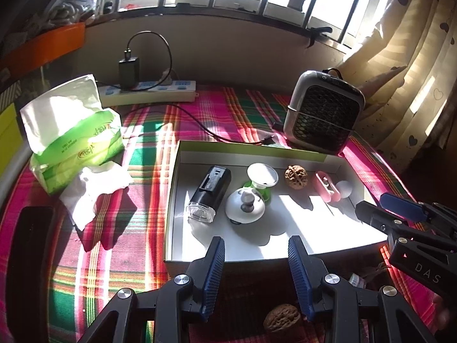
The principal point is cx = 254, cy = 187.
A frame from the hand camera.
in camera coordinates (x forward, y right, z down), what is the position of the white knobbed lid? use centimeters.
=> (18.9, -0.9, 1.4)
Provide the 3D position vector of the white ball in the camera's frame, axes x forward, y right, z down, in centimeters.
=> (25.2, 12.2, -0.3)
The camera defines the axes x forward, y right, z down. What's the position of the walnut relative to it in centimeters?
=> (23.6, 5.0, -1.6)
